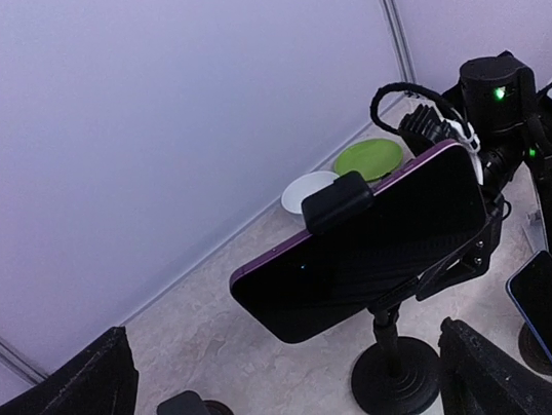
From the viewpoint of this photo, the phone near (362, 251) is 183 mm away.
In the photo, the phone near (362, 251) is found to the right of the gripper.
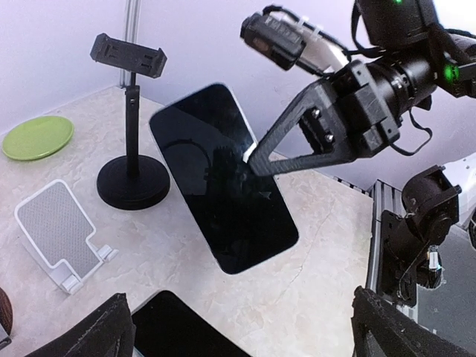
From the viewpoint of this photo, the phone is 194 mm away.
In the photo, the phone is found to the left of the gripper.
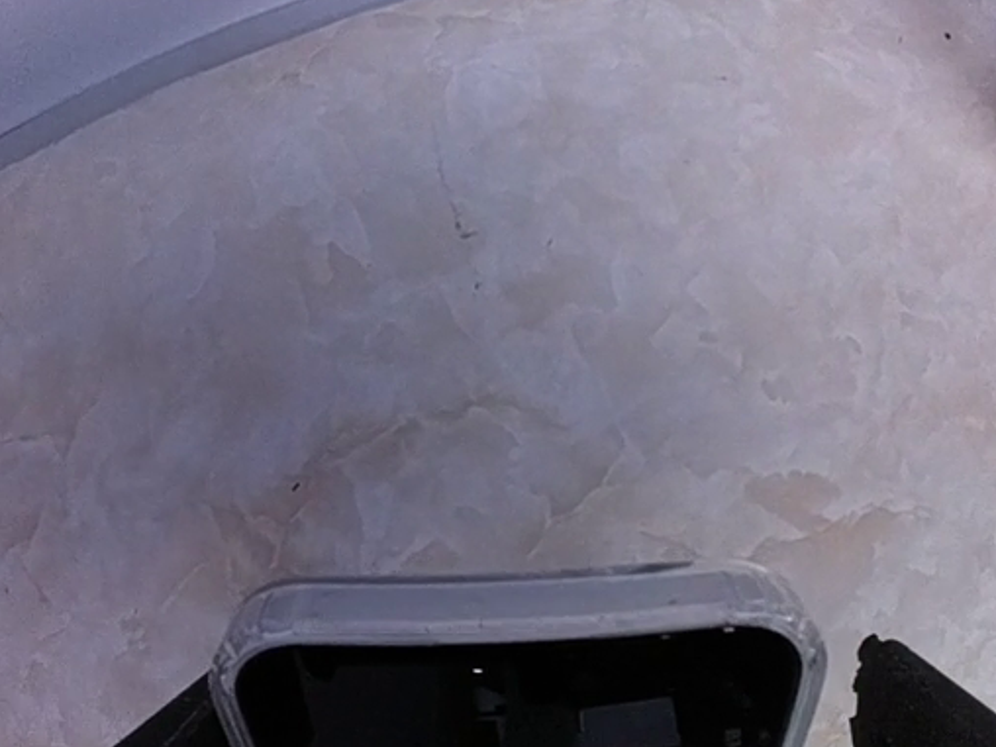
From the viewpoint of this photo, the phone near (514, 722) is 71 mm away.
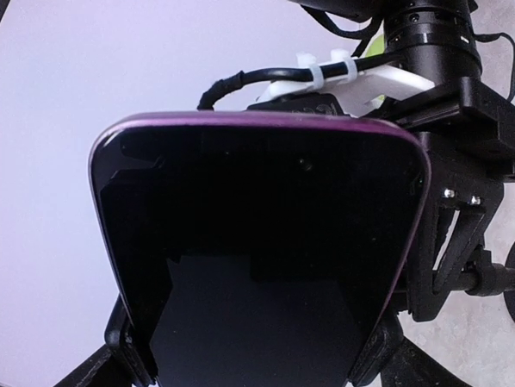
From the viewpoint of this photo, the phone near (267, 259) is 70 mm away.
